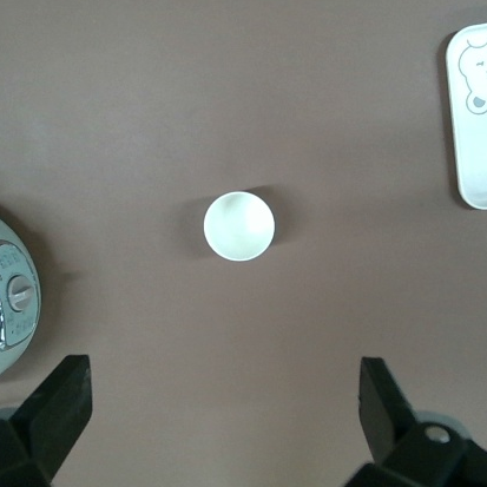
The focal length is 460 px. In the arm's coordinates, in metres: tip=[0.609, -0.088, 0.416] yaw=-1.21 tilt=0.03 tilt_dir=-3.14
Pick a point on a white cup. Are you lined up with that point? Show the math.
White cup: pixel (238, 226)
Going straight down, the gripper lands at: (248, 229)
Gap right in the image ≈ -0.011 m
Gap up in the image ≈ 0.002 m
Image right, in the arm's axes = (cos(yaw), sin(yaw)) = (cos(-1.21), sin(-1.21)) = (0.353, -0.936)
Image up, in the arm's axes = (-sin(yaw), cos(yaw)) = (0.936, 0.353)
Move = gap right · image right + gap up · image up = -0.011 · (0.353, -0.936) + 0.002 · (0.936, 0.353) = (-0.002, 0.011) m
Target = tip + move = (0.609, -0.088) + (-0.002, 0.011) = (0.607, -0.077) m
Distance to move = √((-0.002)² + 0.011²) = 0.011 m
Lined up (within 0.02 m)? 0.011 < 0.02, so yes
